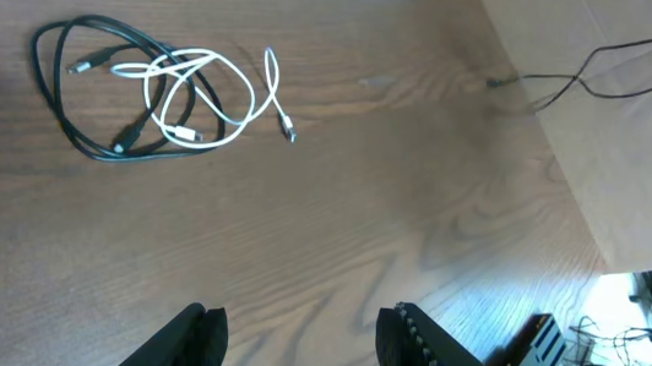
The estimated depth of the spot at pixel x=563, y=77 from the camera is 34 inches.
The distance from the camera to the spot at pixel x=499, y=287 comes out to 24 inches.
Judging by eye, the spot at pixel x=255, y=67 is 17 inches from the camera.
